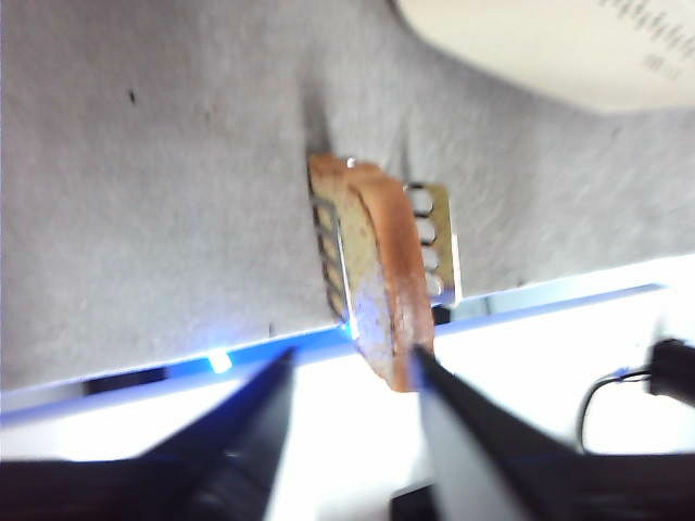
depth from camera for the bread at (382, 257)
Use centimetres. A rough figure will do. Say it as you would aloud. nineteen centimetres
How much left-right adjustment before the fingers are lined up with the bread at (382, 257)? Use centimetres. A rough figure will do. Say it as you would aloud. right by one centimetre
